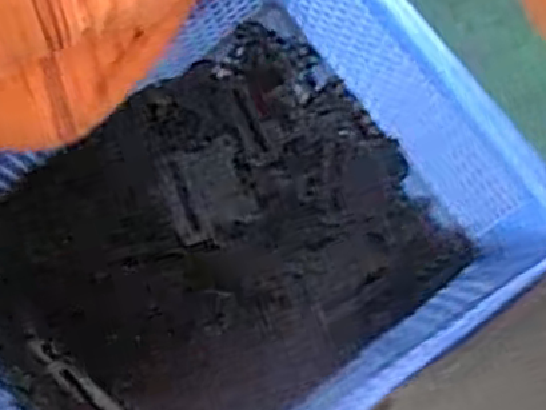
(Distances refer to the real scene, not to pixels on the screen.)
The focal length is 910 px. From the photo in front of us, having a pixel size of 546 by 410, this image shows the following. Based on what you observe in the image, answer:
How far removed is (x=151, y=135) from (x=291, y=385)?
0.15 meters

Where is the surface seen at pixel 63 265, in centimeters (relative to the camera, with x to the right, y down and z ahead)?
(-11.3, 3.3, 49.3)

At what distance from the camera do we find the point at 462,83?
0.42 metres

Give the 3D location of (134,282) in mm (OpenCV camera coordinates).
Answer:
(-74, 42, 490)

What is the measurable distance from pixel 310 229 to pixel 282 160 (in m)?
0.04

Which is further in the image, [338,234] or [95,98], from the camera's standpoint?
[338,234]

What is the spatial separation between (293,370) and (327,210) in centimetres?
8.8

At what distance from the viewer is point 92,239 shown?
1.616 ft

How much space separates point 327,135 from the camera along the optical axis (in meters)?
0.50

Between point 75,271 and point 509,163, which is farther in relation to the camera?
point 75,271

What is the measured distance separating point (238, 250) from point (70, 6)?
22.4 cm

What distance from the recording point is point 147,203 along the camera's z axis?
0.49 m

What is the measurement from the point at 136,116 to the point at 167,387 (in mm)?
146

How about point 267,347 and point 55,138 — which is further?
point 267,347

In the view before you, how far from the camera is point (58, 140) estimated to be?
0.40 meters

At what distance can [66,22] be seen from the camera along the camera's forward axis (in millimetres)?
291

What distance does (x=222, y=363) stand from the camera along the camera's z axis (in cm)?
48.5

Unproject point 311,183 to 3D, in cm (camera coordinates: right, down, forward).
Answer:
(2.1, -1.1, 49.6)

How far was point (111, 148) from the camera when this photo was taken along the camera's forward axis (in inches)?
19.31

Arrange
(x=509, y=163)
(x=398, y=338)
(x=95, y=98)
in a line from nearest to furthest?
(x=95, y=98) → (x=509, y=163) → (x=398, y=338)

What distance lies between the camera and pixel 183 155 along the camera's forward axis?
0.49m

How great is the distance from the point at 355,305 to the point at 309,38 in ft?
0.51

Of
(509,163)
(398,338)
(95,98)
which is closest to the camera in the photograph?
(95,98)
